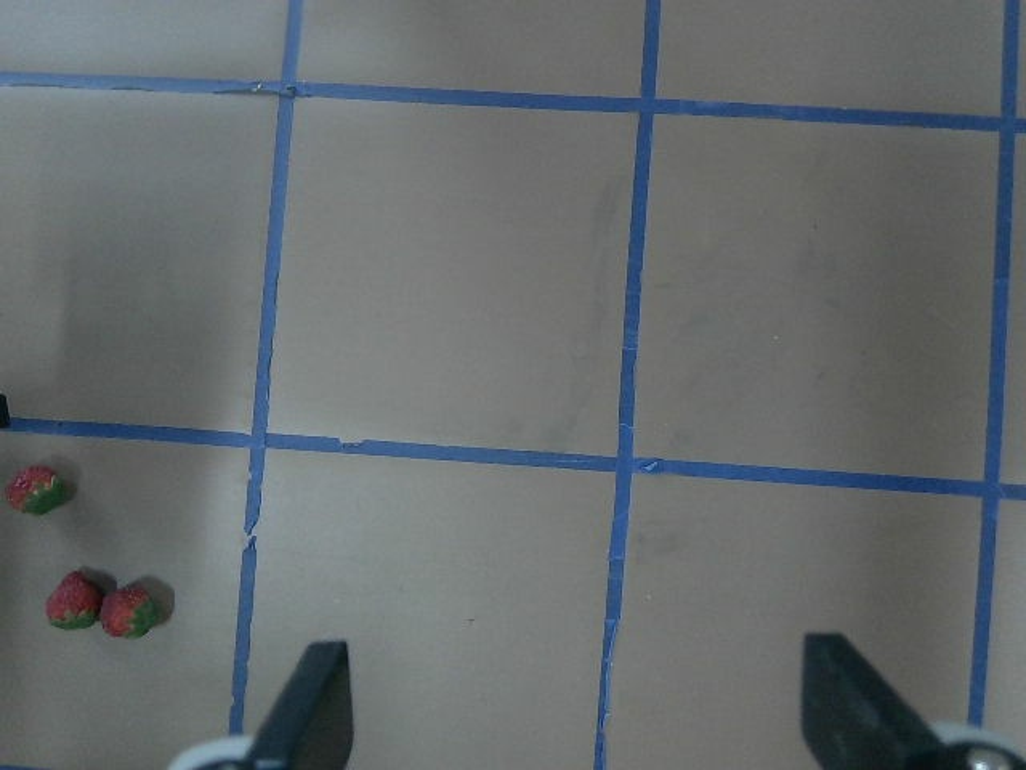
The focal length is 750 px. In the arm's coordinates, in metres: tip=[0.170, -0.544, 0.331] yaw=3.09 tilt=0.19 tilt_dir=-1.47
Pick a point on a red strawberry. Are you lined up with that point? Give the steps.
Red strawberry: at (72, 605)
Going straight down, the gripper lands at: (555, 517)
Error right in the picture ≈ -0.311 m
Error up in the picture ≈ -0.049 m
Picture right, in the arm's axes = (cos(yaw), sin(yaw)) = (cos(3.09), sin(3.09)) = (-0.999, 0.052)
Picture up, in the arm's axes = (-sin(yaw), cos(yaw)) = (-0.052, -0.999)
Move = error right × picture right + error up × picture up = -0.311 × (-0.999, 0.052) + (-0.049) × (-0.052, -0.999) = (0.313, 0.033) m
New position = tip + move = (0.170, -0.544) + (0.313, 0.033) = (0.483, -0.511) m
Distance to move = √(0.313² + 0.033²) = 0.315 m
Lined up (within 0.02 m)? 0.315 ≥ 0.02, so no
